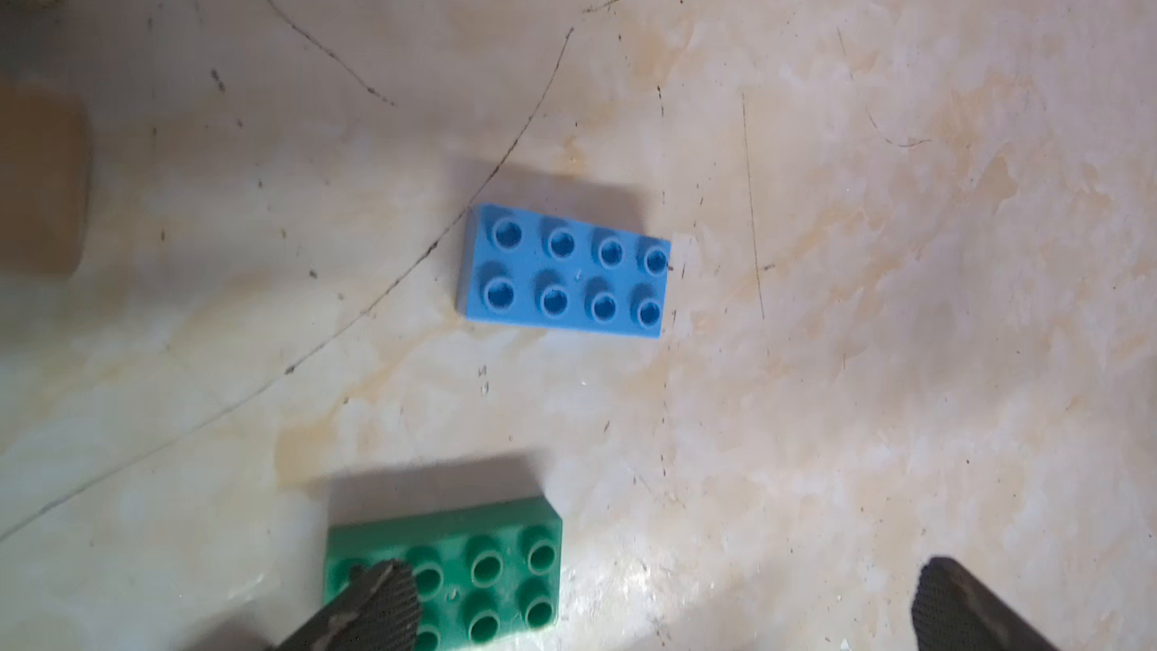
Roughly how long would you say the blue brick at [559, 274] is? 64 millimetres
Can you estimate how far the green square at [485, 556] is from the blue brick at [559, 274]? 78 millimetres
